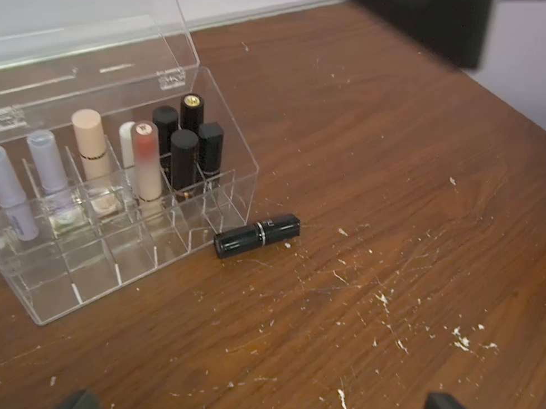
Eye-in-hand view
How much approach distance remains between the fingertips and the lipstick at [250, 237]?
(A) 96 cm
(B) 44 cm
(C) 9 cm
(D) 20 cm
(D) 20 cm
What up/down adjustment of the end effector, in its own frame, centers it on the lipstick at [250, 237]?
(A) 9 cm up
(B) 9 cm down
(B) 9 cm down
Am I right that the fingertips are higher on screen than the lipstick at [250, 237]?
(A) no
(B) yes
(A) no
